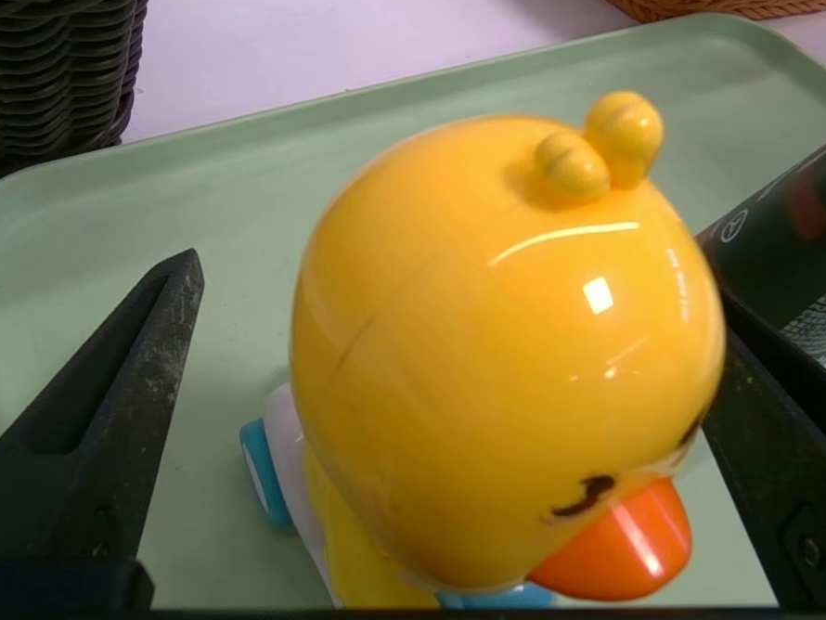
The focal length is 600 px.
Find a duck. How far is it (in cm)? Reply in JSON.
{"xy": [496, 351], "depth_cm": 5.5}
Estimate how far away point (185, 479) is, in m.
0.152
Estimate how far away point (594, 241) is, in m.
0.056
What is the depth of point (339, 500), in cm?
10.2
